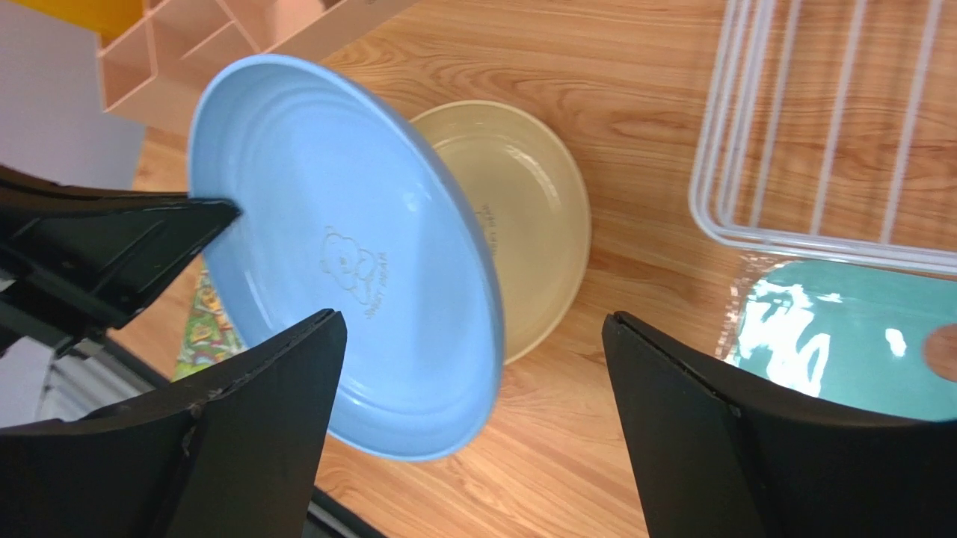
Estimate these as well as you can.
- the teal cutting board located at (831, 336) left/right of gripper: right
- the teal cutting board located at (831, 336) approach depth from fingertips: 60 millimetres
